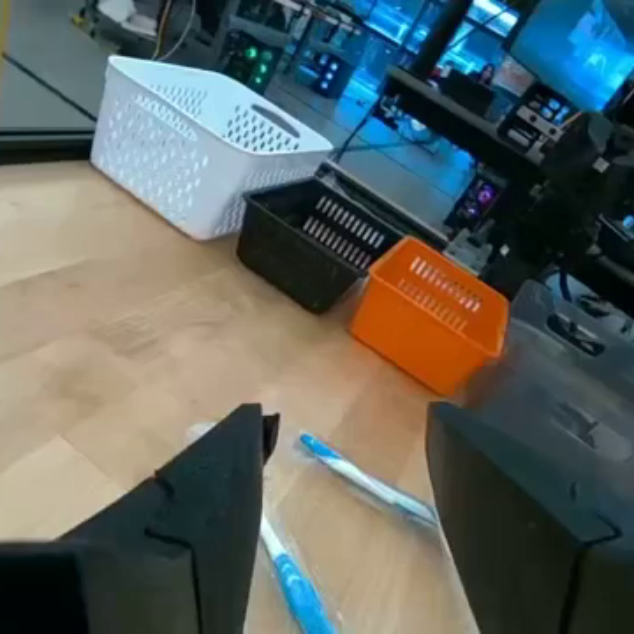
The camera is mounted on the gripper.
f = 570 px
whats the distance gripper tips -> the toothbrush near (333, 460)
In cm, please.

Looks like 20.8 centimetres.

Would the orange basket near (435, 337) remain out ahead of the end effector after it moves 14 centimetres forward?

Yep

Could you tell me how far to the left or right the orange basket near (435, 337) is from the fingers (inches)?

3.7 inches to the right or so.

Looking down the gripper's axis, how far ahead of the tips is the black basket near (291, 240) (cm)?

32.1 centimetres from the fingertips.

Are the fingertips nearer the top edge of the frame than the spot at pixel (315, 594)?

Yep.

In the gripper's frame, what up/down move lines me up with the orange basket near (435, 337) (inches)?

It's 3.8 inches down in the gripper's frame.

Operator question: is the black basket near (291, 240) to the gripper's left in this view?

Yep

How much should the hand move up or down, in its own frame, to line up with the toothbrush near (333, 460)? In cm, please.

The up/down move of the end effector in its own frame that lines it up with the toothbrush near (333, 460) is 12.0 centimetres down.

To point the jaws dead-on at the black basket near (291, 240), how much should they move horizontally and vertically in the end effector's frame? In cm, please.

It's 1.0 centimetres to the left and 3.2 centimetres down in the gripper's frame.

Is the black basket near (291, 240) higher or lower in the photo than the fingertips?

The black basket near (291, 240) is higher in the photo.

